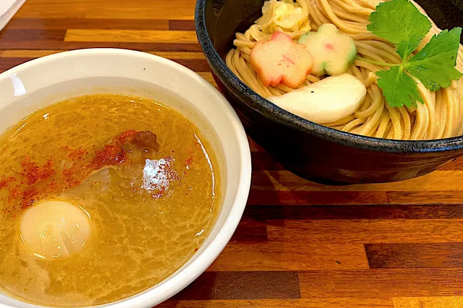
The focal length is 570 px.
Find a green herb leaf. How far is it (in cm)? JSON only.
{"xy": [419, 64], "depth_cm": 36.6}
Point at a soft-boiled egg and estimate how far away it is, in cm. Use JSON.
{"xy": [55, 229], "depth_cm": 32.2}
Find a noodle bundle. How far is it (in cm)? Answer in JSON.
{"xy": [353, 22], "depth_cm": 42.4}
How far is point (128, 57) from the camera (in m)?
0.374
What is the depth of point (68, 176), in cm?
35.1
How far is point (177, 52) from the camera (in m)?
0.494
